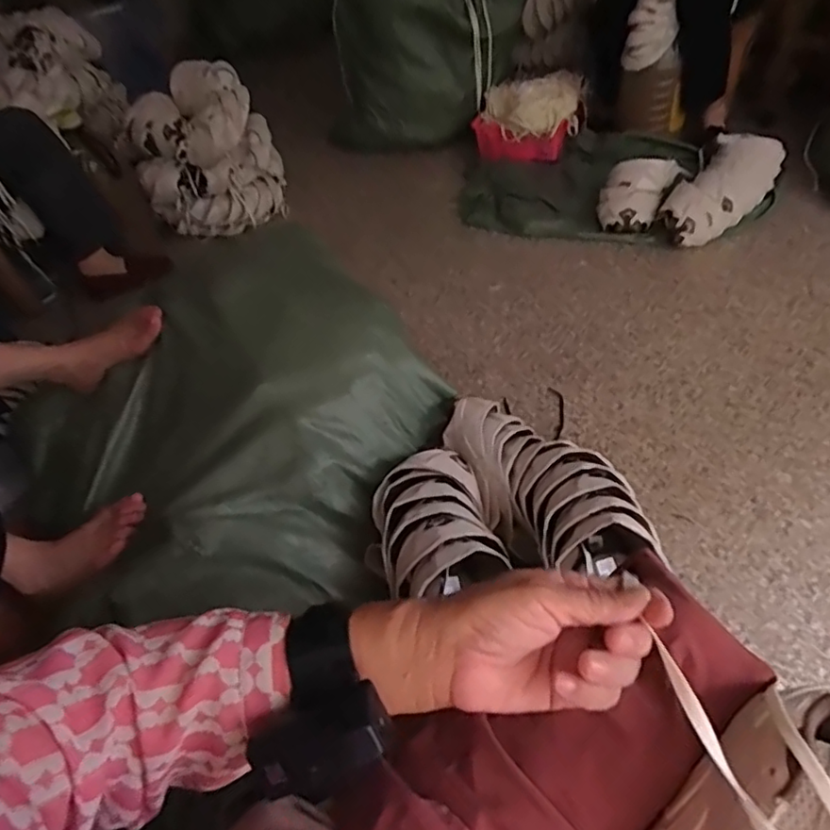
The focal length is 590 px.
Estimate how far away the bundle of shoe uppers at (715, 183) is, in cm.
143.1
